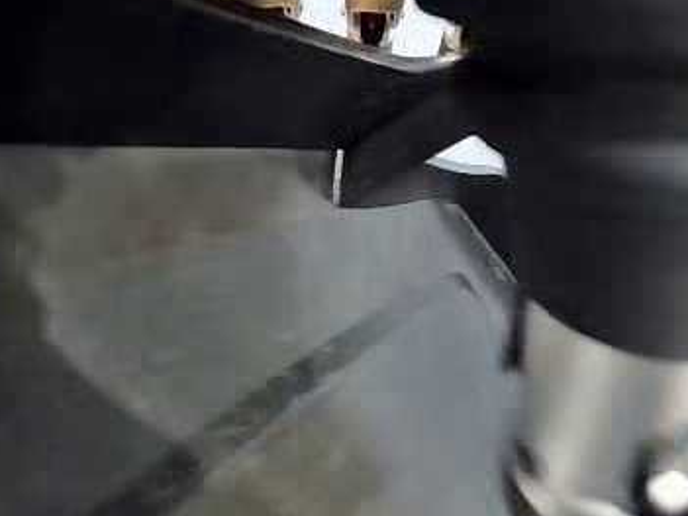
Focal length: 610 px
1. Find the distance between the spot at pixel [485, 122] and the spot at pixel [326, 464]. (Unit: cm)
9.0
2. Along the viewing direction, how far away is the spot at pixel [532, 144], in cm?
6.3
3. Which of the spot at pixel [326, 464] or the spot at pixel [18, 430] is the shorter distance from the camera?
spot at pixel [18, 430]
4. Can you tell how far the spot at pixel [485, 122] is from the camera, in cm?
6.7
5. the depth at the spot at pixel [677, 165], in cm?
5.6
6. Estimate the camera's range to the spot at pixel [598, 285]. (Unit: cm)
6.8
